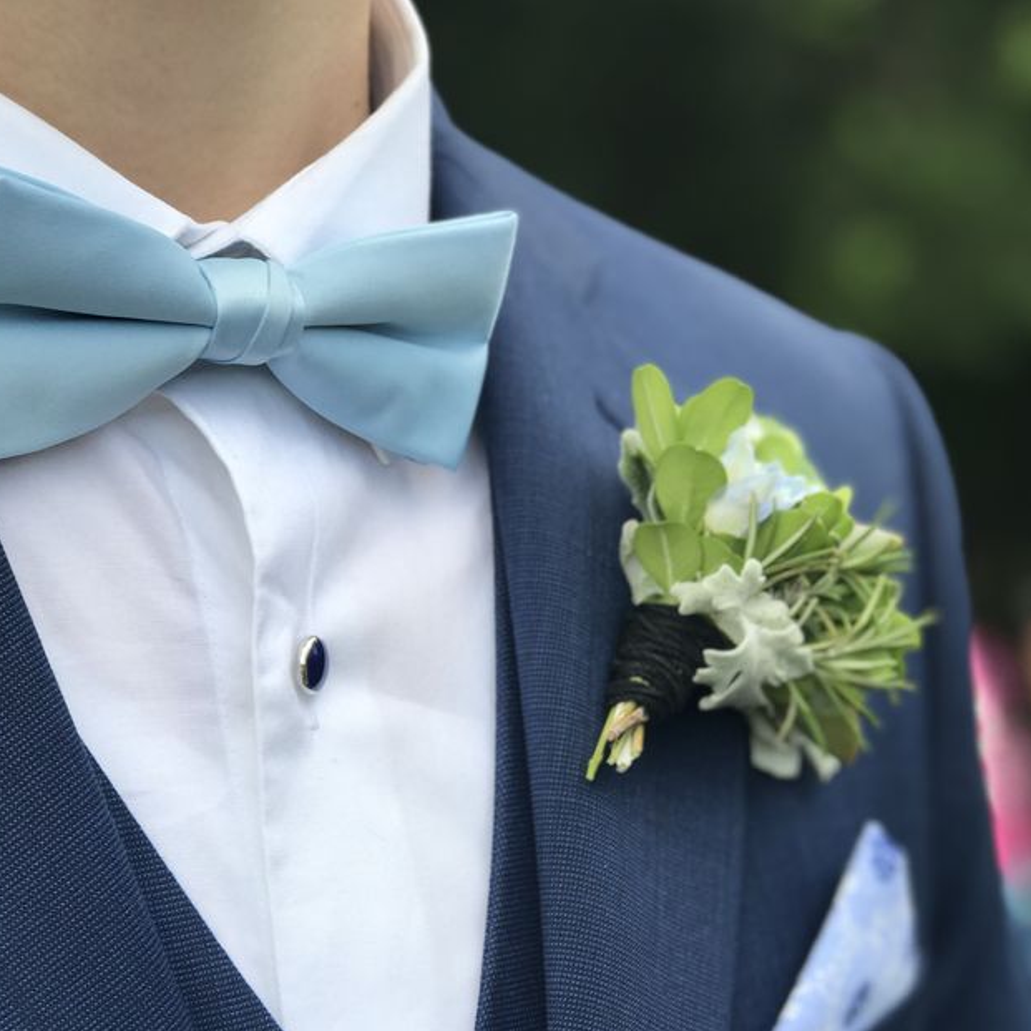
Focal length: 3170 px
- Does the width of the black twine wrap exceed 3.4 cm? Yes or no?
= no
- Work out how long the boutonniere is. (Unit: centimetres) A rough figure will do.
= 9
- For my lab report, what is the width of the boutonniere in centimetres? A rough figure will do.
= 6
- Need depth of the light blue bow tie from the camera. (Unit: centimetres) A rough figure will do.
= 58
